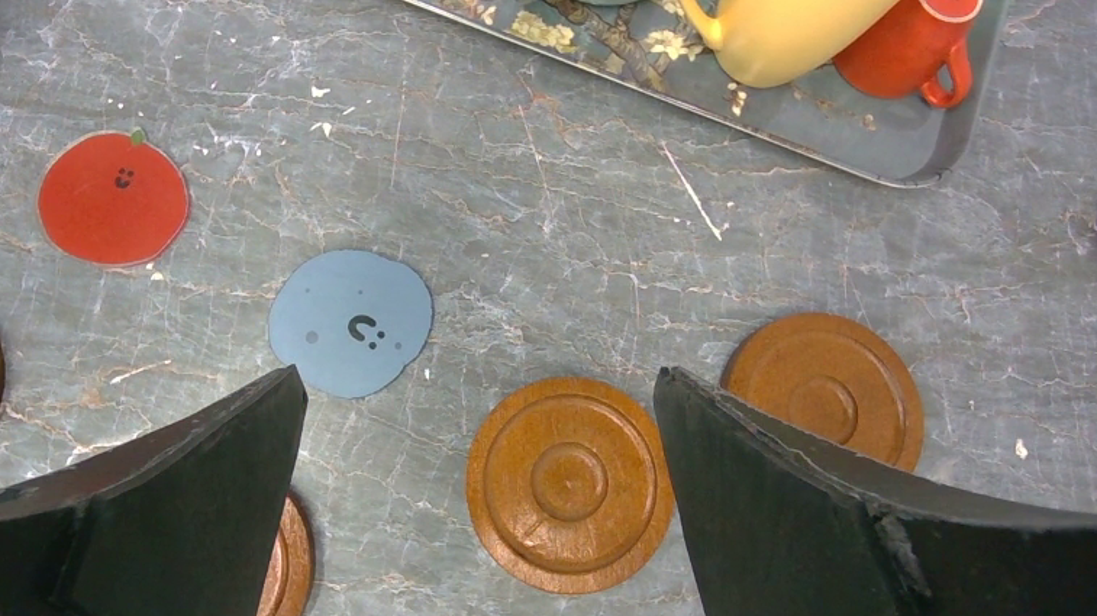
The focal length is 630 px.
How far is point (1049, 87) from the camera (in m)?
0.394
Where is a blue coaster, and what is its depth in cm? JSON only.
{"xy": [352, 303], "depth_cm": 35.0}
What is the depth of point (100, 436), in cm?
33.2
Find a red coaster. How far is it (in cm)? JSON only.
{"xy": [113, 192], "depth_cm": 36.0}
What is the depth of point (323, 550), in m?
0.323
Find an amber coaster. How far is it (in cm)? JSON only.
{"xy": [570, 499], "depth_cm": 32.7}
